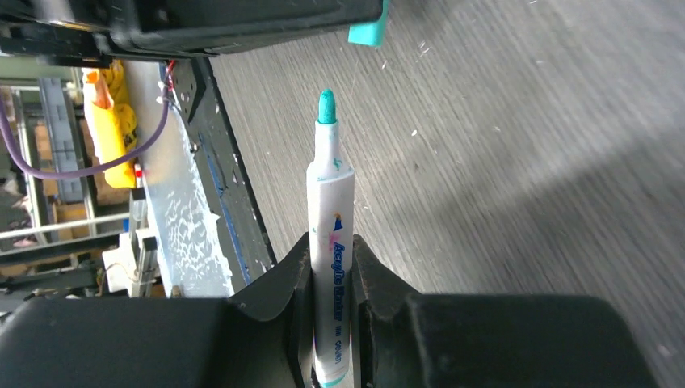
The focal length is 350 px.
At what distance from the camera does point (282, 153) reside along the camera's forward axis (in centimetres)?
24.4

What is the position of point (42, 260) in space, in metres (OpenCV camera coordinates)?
(-2.927, 0.618, 3.417)

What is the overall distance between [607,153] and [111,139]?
0.781 m

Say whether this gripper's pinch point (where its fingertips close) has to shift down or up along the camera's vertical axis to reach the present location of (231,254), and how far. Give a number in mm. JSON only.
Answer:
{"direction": "down", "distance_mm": 38}

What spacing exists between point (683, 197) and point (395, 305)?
7.7 cm

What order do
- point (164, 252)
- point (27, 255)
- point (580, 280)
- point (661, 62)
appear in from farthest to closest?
1. point (27, 255)
2. point (164, 252)
3. point (580, 280)
4. point (661, 62)

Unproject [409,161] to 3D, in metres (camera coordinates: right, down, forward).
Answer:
(0.031, -0.016, 0.153)

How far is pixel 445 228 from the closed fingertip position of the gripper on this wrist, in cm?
4.8

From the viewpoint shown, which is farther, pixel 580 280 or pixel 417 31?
pixel 417 31

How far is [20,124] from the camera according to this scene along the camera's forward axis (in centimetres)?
335.1

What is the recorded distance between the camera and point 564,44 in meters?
0.100

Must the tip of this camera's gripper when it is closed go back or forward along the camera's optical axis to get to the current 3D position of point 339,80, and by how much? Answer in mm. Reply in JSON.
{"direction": "forward", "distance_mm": 32}

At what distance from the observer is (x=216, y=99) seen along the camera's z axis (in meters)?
0.331

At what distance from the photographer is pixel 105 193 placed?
3.489m

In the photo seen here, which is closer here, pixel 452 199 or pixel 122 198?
pixel 452 199

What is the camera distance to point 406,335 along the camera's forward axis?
0.124 ft

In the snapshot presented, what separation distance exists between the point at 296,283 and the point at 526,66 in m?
0.096

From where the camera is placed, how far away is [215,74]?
32.3 centimetres

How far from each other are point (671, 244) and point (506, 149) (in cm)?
5.0

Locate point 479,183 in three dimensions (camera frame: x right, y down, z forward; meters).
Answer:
(0.052, -0.006, 0.128)

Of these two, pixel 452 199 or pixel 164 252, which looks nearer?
pixel 452 199

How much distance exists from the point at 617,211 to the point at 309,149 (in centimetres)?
15.6

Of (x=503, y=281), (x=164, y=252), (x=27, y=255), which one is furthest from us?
(x=27, y=255)

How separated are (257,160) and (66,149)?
3963 mm

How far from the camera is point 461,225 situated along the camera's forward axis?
0.137 meters

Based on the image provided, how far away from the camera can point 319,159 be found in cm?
8.9

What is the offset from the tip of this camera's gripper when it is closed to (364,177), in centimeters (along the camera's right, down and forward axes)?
(1.6, -2.9, 2.9)
